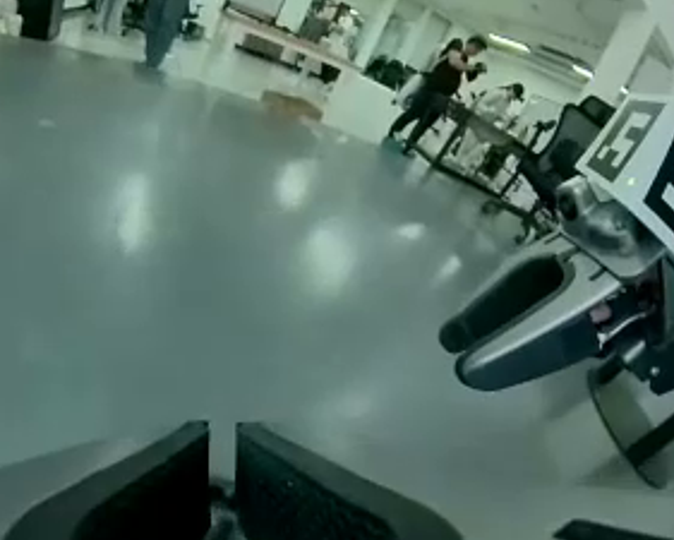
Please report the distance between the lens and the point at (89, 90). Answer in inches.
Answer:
47.6 in
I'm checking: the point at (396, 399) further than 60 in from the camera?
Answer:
no
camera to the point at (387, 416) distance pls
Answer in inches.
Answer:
26.8 in
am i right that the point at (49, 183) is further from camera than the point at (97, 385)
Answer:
yes
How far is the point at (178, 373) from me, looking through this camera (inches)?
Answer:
20.4 in
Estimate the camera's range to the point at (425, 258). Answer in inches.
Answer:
53.9 in
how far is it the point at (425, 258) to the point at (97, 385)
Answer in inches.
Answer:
45.9 in
